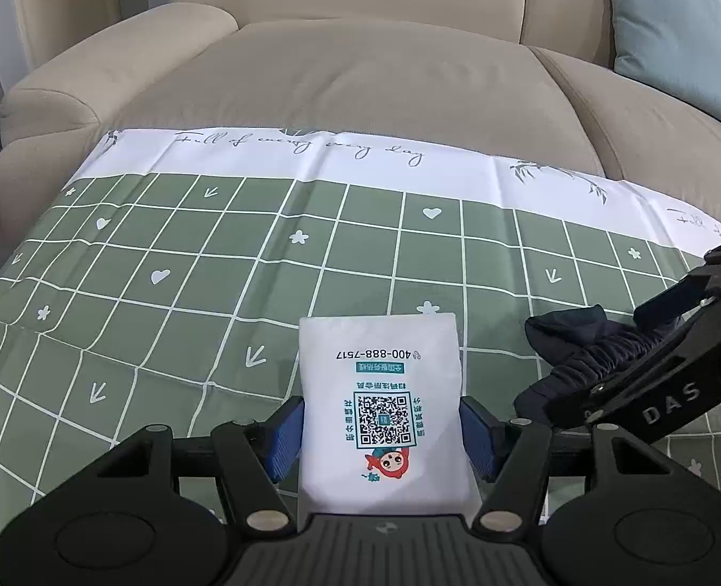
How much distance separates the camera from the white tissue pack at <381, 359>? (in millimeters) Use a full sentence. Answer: The white tissue pack at <381, 359> is at a depth of 149 mm.
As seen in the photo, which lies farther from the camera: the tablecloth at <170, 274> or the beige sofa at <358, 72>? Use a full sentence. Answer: Between the beige sofa at <358, 72> and the tablecloth at <170, 274>, the one that lies farther from the camera is the beige sofa.
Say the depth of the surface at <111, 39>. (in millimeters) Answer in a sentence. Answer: The distance from the camera to the surface at <111, 39> comes out to 554 mm.
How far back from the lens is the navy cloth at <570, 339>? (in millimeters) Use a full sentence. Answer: In this image, the depth of the navy cloth at <570, 339> is roughly 209 mm.
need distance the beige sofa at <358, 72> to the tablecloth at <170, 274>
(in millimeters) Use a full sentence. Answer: The straight-line distance between the beige sofa at <358, 72> and the tablecloth at <170, 274> is 396 mm.
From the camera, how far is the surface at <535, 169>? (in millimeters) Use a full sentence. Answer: Measured from the camera, the surface at <535, 169> is 359 mm away.
